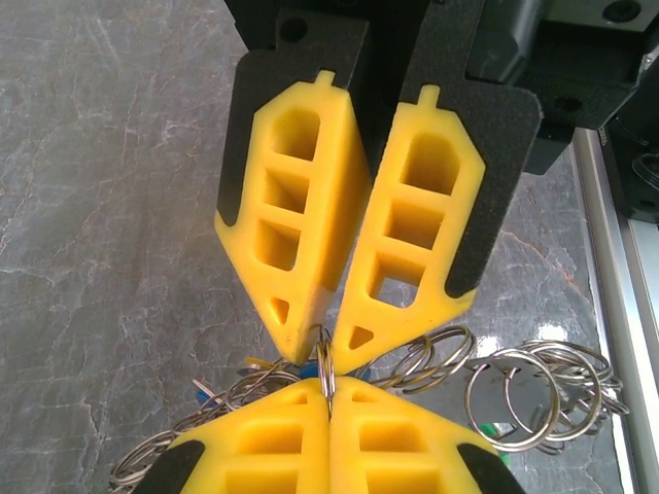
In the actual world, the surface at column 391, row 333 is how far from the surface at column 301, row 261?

Just about 25 mm.

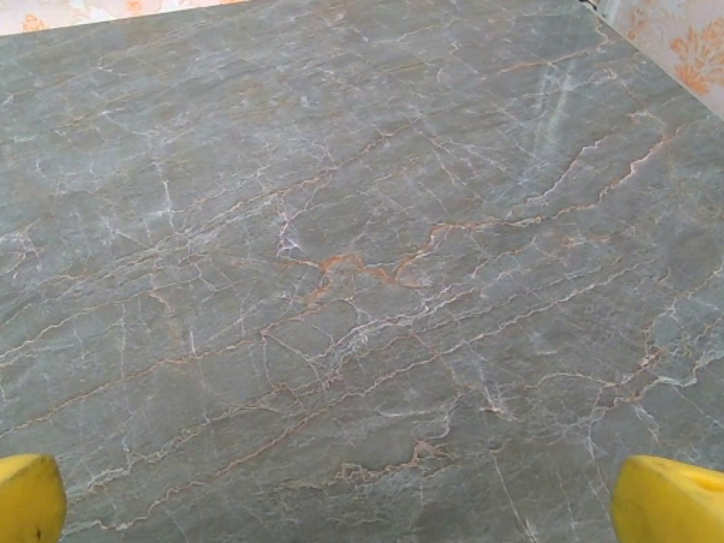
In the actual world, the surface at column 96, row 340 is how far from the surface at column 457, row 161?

Just about 174 mm.

